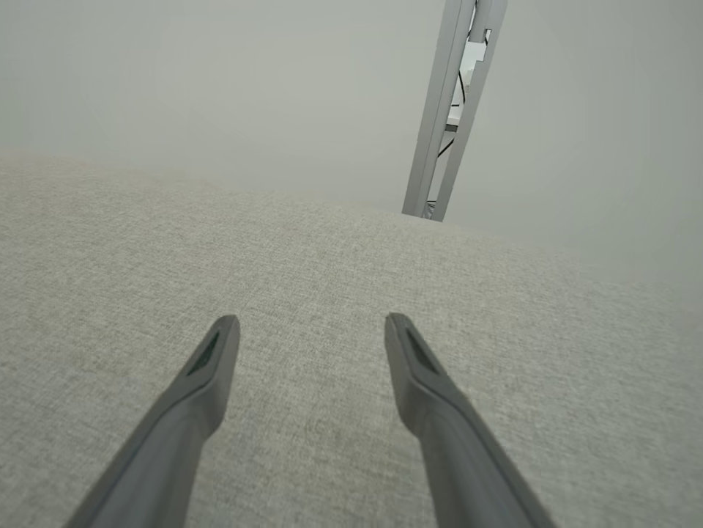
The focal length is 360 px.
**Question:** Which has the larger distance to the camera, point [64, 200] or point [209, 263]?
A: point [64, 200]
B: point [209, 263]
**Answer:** A: point [64, 200]

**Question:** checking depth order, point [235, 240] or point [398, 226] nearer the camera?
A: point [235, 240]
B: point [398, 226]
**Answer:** A: point [235, 240]

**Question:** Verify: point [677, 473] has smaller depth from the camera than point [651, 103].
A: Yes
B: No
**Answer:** A: Yes

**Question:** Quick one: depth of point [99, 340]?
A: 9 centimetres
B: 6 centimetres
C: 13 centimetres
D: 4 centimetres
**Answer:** C: 13 centimetres

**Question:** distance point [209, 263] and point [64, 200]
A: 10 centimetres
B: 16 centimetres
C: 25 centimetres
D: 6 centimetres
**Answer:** B: 16 centimetres

